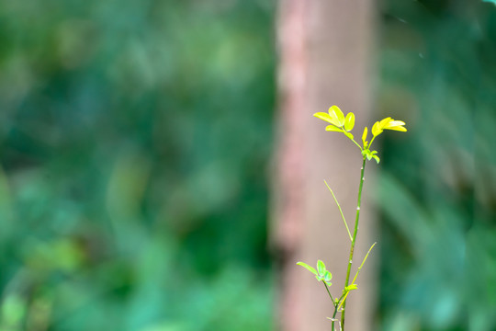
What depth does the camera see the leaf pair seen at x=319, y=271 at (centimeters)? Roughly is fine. 52
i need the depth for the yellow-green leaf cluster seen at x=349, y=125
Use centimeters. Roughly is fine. 49
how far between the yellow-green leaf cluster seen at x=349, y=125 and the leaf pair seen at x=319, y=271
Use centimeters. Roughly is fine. 9
